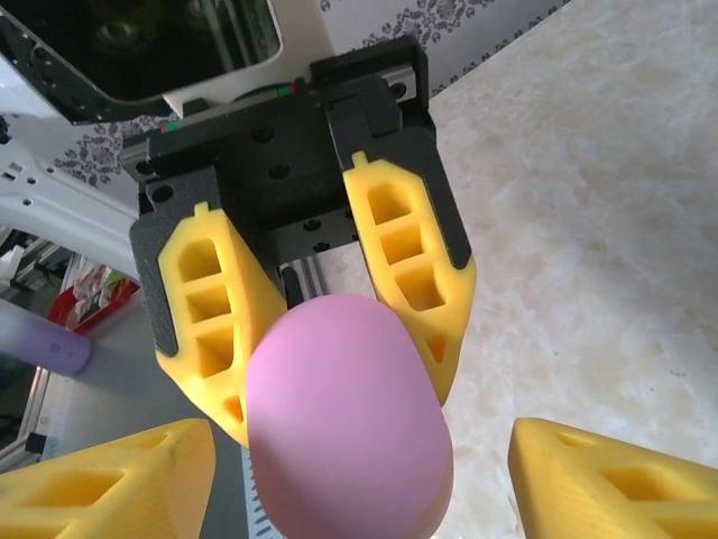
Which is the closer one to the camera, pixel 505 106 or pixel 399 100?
pixel 399 100

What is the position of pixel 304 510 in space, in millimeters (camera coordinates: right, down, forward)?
(-11, 46, 85)

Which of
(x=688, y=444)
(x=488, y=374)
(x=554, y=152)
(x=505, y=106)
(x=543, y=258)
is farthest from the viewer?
(x=505, y=106)

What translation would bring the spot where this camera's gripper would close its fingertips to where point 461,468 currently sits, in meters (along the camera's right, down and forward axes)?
(0.083, 0.124, 0.267)

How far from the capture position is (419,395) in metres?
0.088

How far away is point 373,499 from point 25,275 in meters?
1.342

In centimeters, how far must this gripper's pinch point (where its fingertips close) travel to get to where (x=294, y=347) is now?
2.4

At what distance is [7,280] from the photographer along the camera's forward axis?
1.128 metres

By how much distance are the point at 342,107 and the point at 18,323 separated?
2.488 ft

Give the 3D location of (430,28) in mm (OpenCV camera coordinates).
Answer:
(107, -371, 661)

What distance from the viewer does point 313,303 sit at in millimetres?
102

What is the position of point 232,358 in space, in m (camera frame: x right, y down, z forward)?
(-0.033, 0.022, 0.115)

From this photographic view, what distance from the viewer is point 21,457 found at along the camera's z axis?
69.7 cm

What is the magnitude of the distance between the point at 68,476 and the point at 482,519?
0.336 metres

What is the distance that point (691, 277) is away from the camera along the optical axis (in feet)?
1.146

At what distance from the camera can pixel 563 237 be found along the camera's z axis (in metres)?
0.426

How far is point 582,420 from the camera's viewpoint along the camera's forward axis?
33.5 centimetres

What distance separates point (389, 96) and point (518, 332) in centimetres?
32.6

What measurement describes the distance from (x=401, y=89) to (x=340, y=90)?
0.075ft

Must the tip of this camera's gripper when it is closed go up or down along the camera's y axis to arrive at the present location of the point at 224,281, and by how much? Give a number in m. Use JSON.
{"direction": "up", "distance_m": 0.034}

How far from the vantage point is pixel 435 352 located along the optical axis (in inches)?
4.18

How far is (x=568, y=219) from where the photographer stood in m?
0.434

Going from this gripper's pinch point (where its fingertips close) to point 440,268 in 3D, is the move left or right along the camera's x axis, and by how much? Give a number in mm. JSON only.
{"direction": "right", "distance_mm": 19}

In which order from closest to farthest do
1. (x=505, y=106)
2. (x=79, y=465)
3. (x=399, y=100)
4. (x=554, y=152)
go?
(x=79, y=465) → (x=399, y=100) → (x=554, y=152) → (x=505, y=106)

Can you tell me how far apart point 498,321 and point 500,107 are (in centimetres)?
31.2

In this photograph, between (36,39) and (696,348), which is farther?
(696,348)

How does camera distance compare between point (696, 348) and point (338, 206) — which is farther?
point (696, 348)
